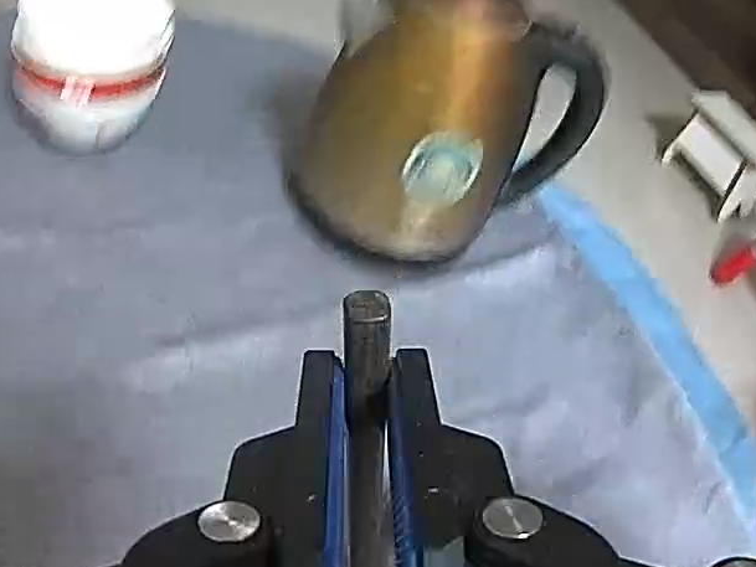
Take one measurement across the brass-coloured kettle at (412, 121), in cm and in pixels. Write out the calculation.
True span: about 21.8 cm
Endpoints: (306, 216), (533, 14)
Apparent span = sqrt((533 - 306)^2 + (216 - 14)^2) = 304 px
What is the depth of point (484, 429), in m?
0.47
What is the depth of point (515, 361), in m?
0.53
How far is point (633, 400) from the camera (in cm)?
51.5
